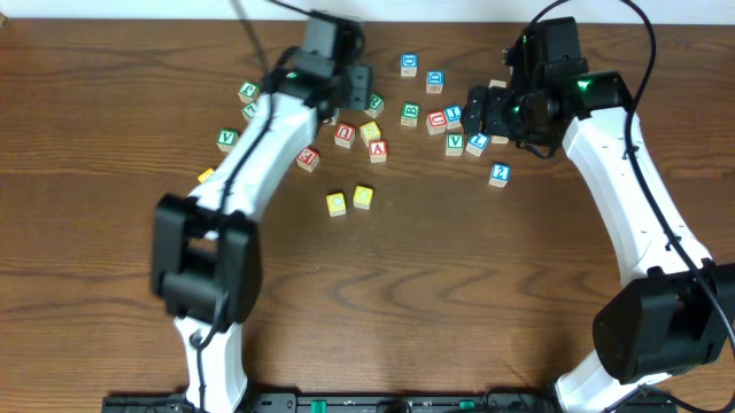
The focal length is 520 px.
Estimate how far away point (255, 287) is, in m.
0.534
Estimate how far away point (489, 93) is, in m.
0.708
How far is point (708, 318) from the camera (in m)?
0.470
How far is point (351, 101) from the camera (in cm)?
78.2
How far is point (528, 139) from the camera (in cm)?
72.3
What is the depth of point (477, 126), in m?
0.734
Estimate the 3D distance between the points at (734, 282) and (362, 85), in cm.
52.0
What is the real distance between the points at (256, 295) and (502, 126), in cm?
39.7
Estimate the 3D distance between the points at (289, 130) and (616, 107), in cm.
33.5
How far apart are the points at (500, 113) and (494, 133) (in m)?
0.029
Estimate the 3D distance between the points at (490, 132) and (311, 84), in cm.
25.7
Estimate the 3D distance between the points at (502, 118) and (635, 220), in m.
0.286
